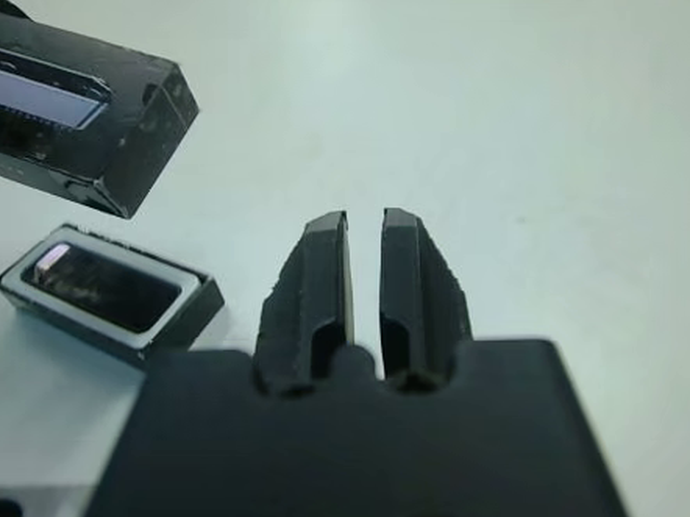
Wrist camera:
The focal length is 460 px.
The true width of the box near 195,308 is 2.0 inches.
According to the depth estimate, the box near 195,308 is 8.8 inches from the camera.
